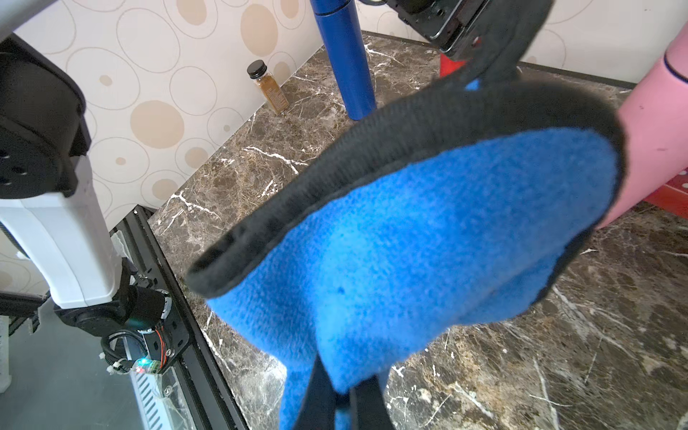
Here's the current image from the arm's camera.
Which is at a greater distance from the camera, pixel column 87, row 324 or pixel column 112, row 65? pixel column 112, row 65
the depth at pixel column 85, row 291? 29.7 cm
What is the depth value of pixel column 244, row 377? 35.4 cm
